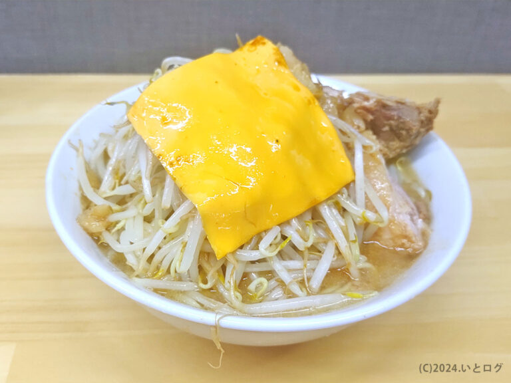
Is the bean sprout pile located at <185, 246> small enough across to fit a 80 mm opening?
No
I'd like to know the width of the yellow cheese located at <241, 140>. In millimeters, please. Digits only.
87
